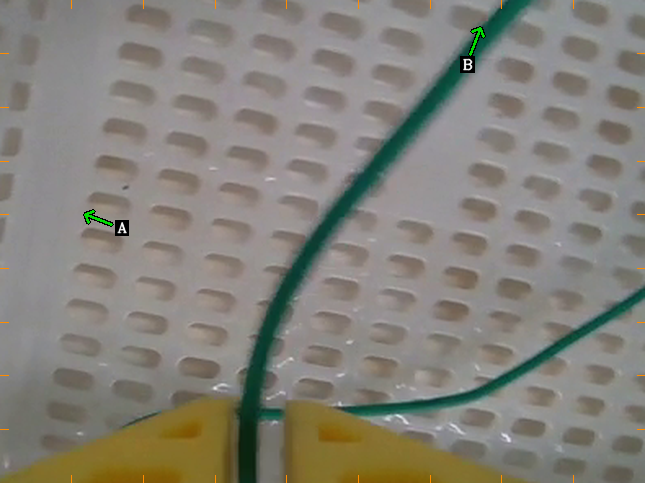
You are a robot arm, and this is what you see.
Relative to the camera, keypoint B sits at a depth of 16.5 centimeters.
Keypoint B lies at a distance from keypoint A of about 11.1 centimeters.
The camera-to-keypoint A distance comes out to 15.7 centimeters.
